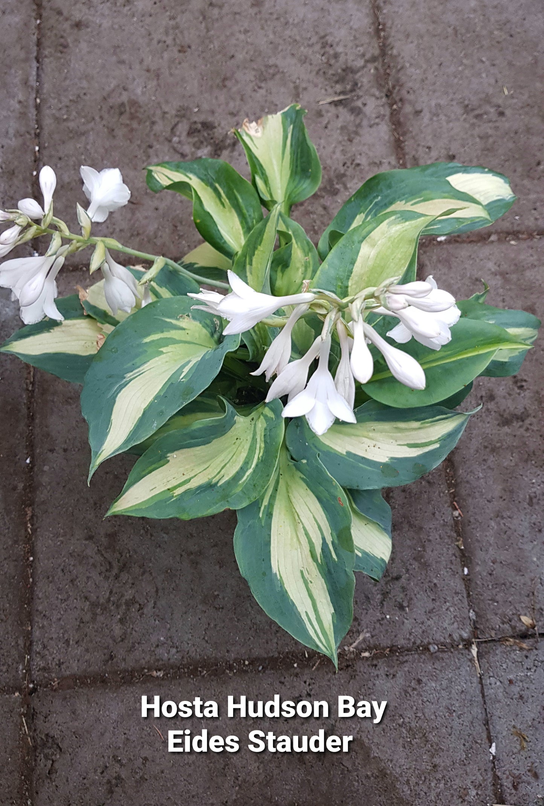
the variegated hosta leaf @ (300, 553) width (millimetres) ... 78
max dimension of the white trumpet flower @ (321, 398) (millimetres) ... 51
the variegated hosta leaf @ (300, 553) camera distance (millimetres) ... 506
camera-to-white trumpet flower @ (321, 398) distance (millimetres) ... 396
